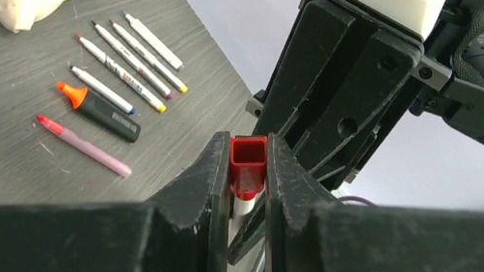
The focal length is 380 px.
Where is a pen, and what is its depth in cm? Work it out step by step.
Position in the image: (55, 128)
Edges: (36, 117), (129, 174)
Size in pixels = √((129 - 36)² + (174 - 117)²) = 109 px
Actual size ≈ 10.4 cm
Distance = focal length · actual size / size in pixels = 380 · 10.4 / 109 = 36.3 cm
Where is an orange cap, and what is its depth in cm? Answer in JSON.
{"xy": [77, 95], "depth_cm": 37.8}
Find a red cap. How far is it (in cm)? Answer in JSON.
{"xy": [248, 150], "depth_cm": 13.5}
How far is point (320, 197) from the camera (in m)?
0.085
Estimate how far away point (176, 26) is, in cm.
59.6
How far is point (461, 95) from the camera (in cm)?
23.7
